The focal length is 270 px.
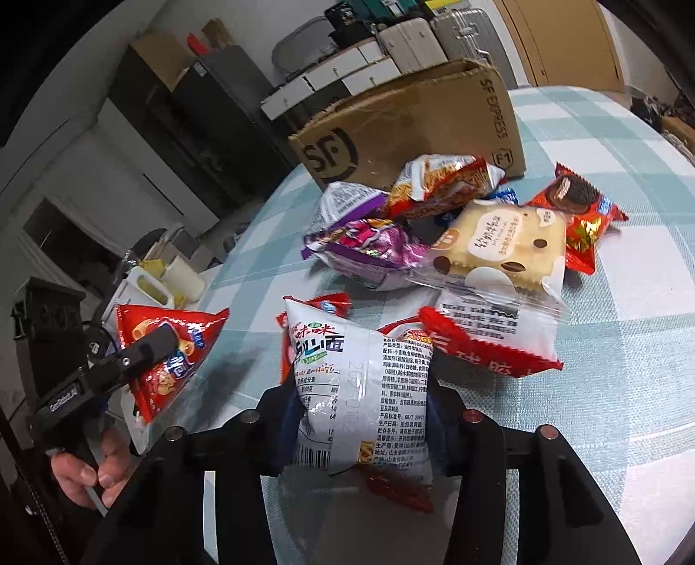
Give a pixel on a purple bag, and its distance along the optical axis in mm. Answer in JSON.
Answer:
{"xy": [365, 247], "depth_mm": 164}

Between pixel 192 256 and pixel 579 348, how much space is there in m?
1.92

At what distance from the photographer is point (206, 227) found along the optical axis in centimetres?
273.1

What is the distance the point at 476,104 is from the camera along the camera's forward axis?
0.461 ft

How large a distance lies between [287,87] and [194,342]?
1870 millimetres

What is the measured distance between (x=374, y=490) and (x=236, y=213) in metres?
2.89

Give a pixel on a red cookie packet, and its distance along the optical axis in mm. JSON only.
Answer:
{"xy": [574, 204], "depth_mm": 108}

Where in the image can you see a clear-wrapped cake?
(499, 239)

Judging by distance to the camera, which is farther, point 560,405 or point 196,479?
point 560,405

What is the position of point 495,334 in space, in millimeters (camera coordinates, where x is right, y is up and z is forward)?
(46, -12, 82)

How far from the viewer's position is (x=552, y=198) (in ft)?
0.38

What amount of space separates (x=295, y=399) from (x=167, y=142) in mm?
2940

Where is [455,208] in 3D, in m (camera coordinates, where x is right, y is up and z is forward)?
(0.062, 0.059, 0.157)

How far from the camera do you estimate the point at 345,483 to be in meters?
0.12

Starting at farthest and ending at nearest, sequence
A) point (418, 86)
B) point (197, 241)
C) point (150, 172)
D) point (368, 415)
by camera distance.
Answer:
1. point (150, 172)
2. point (197, 241)
3. point (418, 86)
4. point (368, 415)

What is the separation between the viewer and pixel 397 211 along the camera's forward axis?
0.17 metres

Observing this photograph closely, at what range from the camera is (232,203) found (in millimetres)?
2410

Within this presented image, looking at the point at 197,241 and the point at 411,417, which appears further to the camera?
the point at 197,241

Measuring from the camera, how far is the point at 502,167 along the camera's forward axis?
17.8 centimetres

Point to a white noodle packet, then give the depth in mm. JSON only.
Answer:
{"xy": [356, 381], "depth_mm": 91}

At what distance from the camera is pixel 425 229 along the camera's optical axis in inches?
7.00

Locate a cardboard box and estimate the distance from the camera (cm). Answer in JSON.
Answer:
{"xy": [413, 121], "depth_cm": 16.8}
